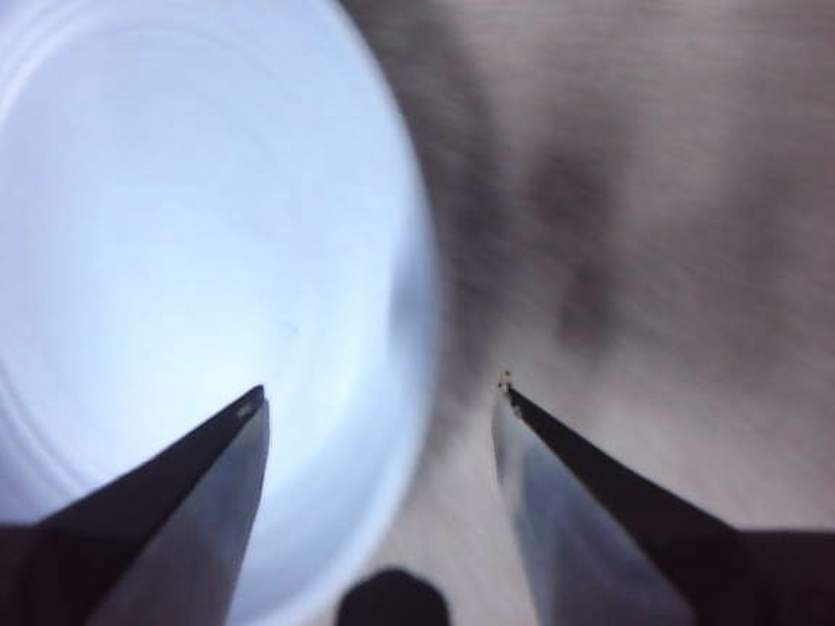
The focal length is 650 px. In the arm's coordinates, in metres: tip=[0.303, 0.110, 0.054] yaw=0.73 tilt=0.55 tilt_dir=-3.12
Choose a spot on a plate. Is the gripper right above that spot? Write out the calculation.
Plate: at (170, 213)
Spot straight below the gripper: (461, 391)
Error right in the picture ≈ -0.088 m
Error up in the picture ≈ 0.045 m
Picture right, in the arm's axes = (cos(yaw), sin(yaw)) = (cos(0.73), sin(0.73)) = (0.745, 0.667)
Picture up, in the arm's axes = (-sin(yaw), cos(yaw)) = (-0.667, 0.745)
Move = error right × picture right + error up × picture up = -0.088 × (0.745, 0.667) + 0.045 × (-0.667, 0.745) = (-0.096, -0.025) m
Goal = tip + move = (0.303, 0.110) + (-0.096, -0.025) = (0.207, 0.085) m
Distance to move = √((-0.096)² + (-0.025)²) = 0.099 m
Lined up (within 0.02 m)? 0.099 ≥ 0.02, so no
